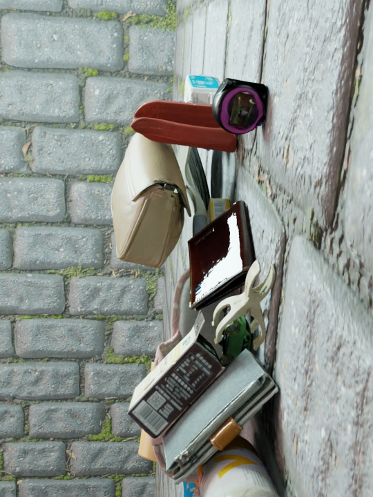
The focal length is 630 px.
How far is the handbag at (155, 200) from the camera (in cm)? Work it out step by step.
Edges: (168, 144), (125, 261)
Actual size ≈ 17.9 cm
Apparent size = √((168 - 125)² + (261 - 144)²) = 125 px
Distance = focal length × actual size / apparent size = 630 × 17.9 / 125 = 90.2 cm
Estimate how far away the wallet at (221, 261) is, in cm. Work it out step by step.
Edges: (242, 201), (192, 308)
Actual size ≈ 14.3 cm
Apparent size = √((242 - 192)² + (308 - 201)²) = 118 px
Distance = focal length × actual size / apparent size = 630 × 14.3 / 118 = 76.3 cm
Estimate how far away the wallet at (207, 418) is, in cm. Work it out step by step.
Edges: (165, 468), (265, 370)
Actual size ≈ 13.8 cm
Apparent size = √((265 - 165)² + (468 - 370)²) = 140 px
Distance = focal length × actual size / apparent size = 630 × 13.8 / 140 = 62.1 cm
